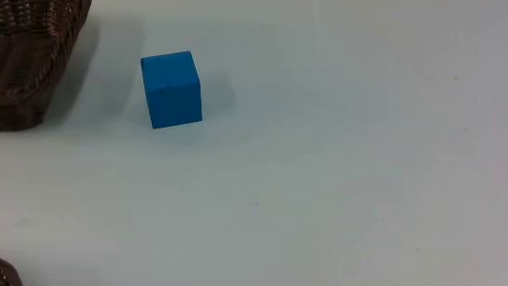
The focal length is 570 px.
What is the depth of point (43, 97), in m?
0.52
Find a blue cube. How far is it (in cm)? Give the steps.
Pixel: (171, 81)
Edges: (167, 55), (178, 124)
Size in the image = sqrt((178 - 167)^2 + (124 - 55)^2) = 70 px
True size ≈ 6.6 cm
Distance = focal length * true size / size in the image = 570 * 6.6 / 70 = 53.7 cm
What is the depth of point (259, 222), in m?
0.47
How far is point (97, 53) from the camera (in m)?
0.63
